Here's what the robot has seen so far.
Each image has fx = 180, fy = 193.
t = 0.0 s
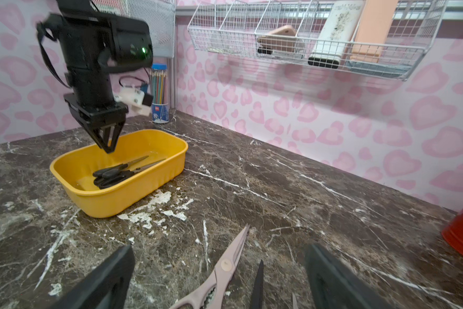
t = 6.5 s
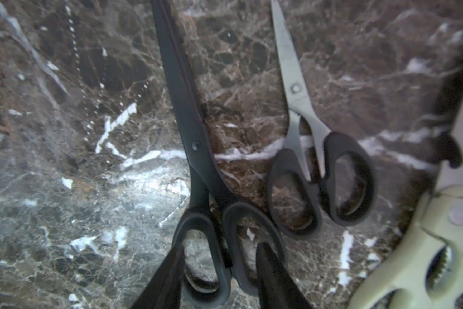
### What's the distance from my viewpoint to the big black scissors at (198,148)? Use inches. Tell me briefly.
3.8 in, roughly.

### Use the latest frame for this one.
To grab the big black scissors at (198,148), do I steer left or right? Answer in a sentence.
It's left for the big black scissors at (198,148).

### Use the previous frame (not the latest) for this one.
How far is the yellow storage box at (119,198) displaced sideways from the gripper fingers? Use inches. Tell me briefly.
About 6.6 in to the left.

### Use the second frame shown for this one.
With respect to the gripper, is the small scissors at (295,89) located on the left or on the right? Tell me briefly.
Right.

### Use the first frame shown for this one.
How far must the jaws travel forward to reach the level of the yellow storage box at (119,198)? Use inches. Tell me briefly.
Around 6.8 in forward.

